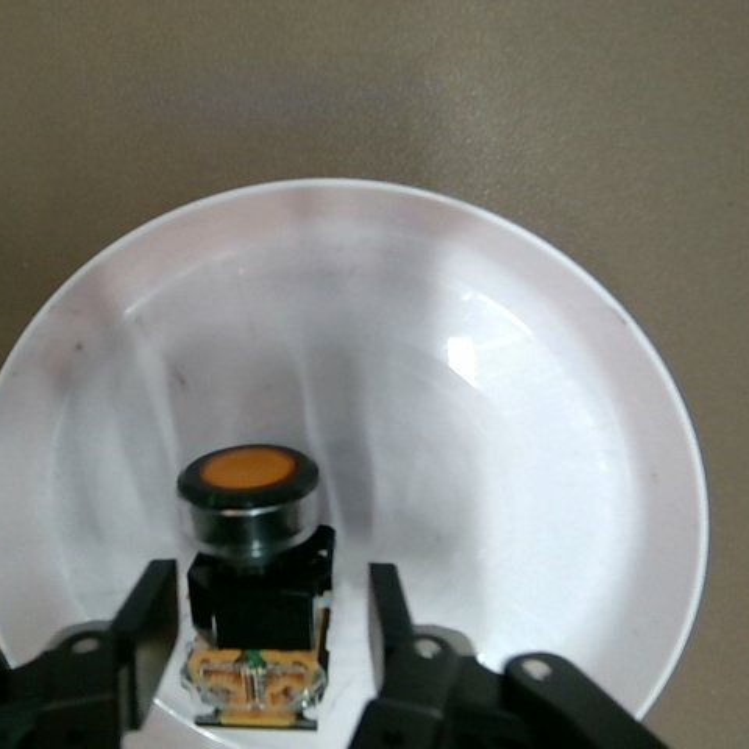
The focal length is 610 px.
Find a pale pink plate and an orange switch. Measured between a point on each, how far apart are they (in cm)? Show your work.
Pale pink plate: pixel (517, 439), depth ≈ 15.5 cm
Orange switch: pixel (248, 514), depth ≈ 13.5 cm
Gap across the image ≈ 6.8 cm
Depth gap = 15.5 - 13.5 = 2.0 cm
Total distance = √(gap across the image² + depth gap²) = √(6.8² + 2.0²) = 7.1 cm
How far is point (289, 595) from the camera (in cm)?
14.1
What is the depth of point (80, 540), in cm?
16.9
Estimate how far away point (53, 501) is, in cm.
16.5
